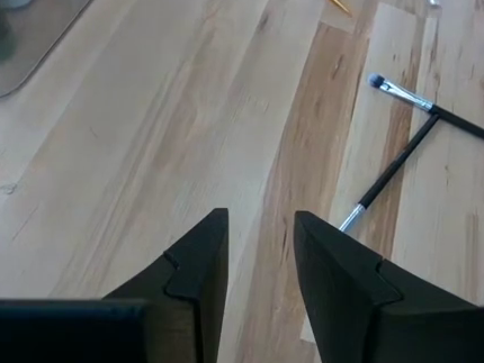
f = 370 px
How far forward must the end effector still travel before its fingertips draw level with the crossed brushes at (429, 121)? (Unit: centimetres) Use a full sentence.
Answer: The forward distance from the fingertips along the gripper's axis to the crossed brushes at (429, 121) is 16.7 centimetres.
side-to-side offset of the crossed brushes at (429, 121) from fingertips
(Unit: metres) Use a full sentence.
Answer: To be in line with the crossed brushes at (429, 121), the fingertips should slide 0.136 metres to the right.
